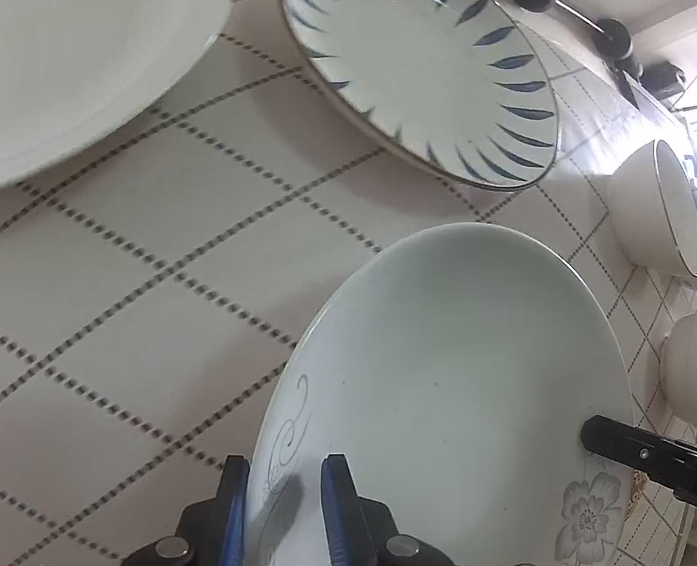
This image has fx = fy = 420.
Question: Depth check: is the point at (296, 249) in front of the point at (601, 264) from the camera's point of view?
Answer: Yes.

Question: Estimate the real-world distance between the point at (296, 249) and the grey-flower plate at (444, 385).
Answer: The Euclidean distance from the point at (296, 249) to the grey-flower plate at (444, 385) measures 0.079m.

Question: Does the grey-flower plate at (444, 385) lie beyond 0.3m of the camera?
Answer: No.

Question: Quick one: the point at (583, 558) nearer the lens than the point at (45, 93)?
Answer: No.

Question: Estimate, in the real 3D scene, the distance from the point at (319, 146) to the point at (601, 264).
Answer: The distance of the point at (319, 146) from the point at (601, 264) is about 0.223m.

Question: How much distance separates the camera from the point at (319, 146)?
Answer: The camera is separated from the point at (319, 146) by 0.181m.

Question: Please report the distance between the lens and the point at (556, 164).
Answer: Seen from the camera, the point at (556, 164) lies at a depth of 0.263m.

Question: I want to know how far the point at (583, 558) is from the point at (556, 164).
Answer: The distance separating the point at (583, 558) and the point at (556, 164) is roughly 0.244m.

